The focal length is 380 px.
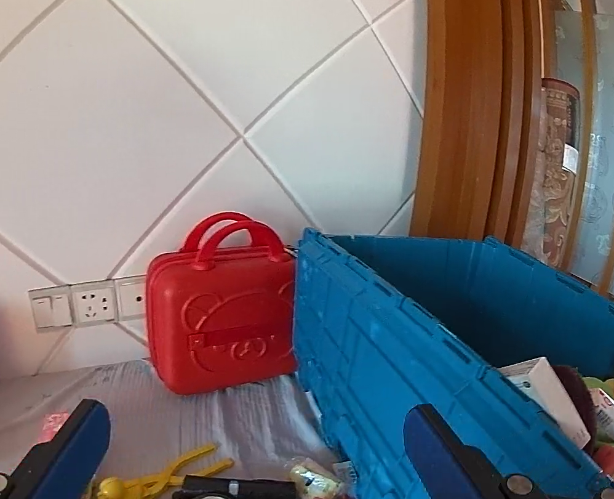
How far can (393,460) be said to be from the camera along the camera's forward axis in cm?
30.4

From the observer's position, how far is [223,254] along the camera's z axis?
0.62 meters

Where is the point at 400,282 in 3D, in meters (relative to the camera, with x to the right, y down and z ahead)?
(0.164, 0.054, 0.647)

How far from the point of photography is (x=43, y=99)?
473mm

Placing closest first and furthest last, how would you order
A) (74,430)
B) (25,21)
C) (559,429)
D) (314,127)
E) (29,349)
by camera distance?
(74,430), (559,429), (25,21), (29,349), (314,127)

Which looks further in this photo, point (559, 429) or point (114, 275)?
point (114, 275)

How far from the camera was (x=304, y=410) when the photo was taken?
60.4 cm

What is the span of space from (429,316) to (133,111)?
21.80 inches

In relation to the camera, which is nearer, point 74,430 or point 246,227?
point 74,430

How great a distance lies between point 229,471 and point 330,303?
0.910 feet

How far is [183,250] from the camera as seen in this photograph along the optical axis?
0.61m

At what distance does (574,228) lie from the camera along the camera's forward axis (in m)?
1.34

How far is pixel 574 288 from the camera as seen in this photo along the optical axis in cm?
49.7

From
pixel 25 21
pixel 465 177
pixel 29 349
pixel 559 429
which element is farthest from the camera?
pixel 465 177

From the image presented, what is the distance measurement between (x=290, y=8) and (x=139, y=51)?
313mm

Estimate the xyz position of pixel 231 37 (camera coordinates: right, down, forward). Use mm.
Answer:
(-125, -399, 617)

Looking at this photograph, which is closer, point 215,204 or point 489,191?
point 215,204

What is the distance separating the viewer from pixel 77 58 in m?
0.48

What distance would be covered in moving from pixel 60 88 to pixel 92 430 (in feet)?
2.00

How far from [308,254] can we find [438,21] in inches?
26.76

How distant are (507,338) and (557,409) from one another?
485mm

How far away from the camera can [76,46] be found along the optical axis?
1.561ft

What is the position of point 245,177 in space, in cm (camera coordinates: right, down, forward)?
(-11.5, -14.1, 71.7)
